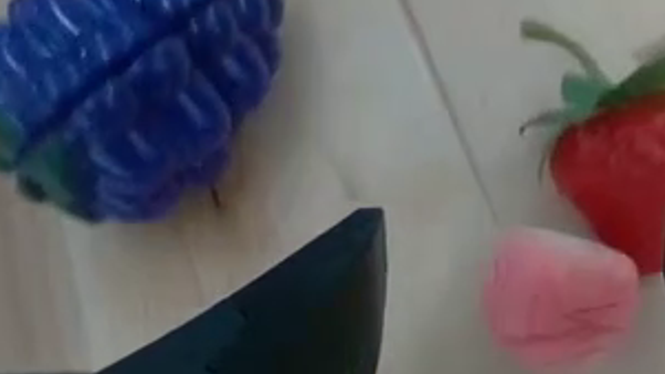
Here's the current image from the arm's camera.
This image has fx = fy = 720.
Query: Given the strawberry at x=637, y=158 and the point at x=138, y=302, return the one closer to the camera. Reply in plain English.
Result: Comparing the strawberry at x=637, y=158 and the point at x=138, y=302, the smaller distance from the camera belongs to the strawberry at x=637, y=158.
Query: Order the point at x=155, y=260 and the point at x=518, y=335 by distance to the camera: which is closest? Reply in plain English.
Result: Of the point at x=155, y=260 and the point at x=518, y=335, nearest the camera position is the point at x=518, y=335.
Query: What's the distance to the point at x=403, y=220 from the camera position in mm? Reply in plain English.
Result: In this image, the depth of the point at x=403, y=220 is roughly 153 mm.
Query: Find the depth of the point at x=138, y=5. (Unit: mm) Reply in plain English.
Result: From the viewpoint of this photo, the point at x=138, y=5 is 133 mm away.
Query: Out of the point at x=76, y=80 and the point at x=372, y=105, which is closer in? Reply in plain English.
Result: Comparing the point at x=76, y=80 and the point at x=372, y=105, the smaller distance from the camera belongs to the point at x=76, y=80.
Query: How far is the point at x=155, y=260 to the strawberry at x=637, y=158 in mm? Reply in plain English.
Result: The segment joining the point at x=155, y=260 and the strawberry at x=637, y=158 has a length of 103 mm.
